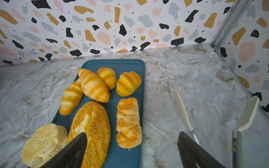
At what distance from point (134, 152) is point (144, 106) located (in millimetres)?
114

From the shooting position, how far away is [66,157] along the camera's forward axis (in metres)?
0.066

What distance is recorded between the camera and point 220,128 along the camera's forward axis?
0.770ft

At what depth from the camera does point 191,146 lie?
74 mm

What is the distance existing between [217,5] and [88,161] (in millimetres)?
573

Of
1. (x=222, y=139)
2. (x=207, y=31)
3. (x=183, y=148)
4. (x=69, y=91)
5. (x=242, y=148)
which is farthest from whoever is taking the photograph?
(x=207, y=31)

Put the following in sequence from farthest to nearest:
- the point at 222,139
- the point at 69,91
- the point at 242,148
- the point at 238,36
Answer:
the point at 238,36 → the point at 69,91 → the point at 222,139 → the point at 242,148

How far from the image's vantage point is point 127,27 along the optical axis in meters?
0.388

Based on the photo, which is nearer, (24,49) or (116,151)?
(116,151)

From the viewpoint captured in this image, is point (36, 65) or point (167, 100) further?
point (36, 65)

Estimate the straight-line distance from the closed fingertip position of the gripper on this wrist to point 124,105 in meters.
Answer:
0.150

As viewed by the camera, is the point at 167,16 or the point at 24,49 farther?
the point at 24,49

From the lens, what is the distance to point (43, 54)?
0.487 meters

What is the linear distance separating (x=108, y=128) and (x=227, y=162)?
0.269m

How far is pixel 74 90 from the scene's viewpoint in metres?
0.304

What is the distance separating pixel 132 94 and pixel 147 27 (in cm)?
27.0

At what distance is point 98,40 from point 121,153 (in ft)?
1.381

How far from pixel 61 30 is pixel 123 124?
0.444 metres

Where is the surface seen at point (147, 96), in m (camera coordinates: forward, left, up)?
(0.305, -0.049, -0.041)

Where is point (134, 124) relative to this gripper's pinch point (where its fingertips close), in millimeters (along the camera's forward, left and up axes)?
(127, -6, -41)

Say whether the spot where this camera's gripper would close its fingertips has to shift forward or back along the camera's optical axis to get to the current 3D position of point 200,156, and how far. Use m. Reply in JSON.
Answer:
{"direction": "back", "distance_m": 0.030}

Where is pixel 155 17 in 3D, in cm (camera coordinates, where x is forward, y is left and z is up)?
(36.0, -8.6, 23.6)

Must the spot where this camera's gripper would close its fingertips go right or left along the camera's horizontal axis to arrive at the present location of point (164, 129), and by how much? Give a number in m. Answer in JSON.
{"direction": "right", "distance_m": 0.085}

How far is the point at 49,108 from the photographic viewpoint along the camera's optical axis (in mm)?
324

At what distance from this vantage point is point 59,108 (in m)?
0.311

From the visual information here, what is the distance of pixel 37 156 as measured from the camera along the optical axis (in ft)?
0.649

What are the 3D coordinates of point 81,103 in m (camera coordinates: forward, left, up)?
(0.312, 0.169, -0.061)
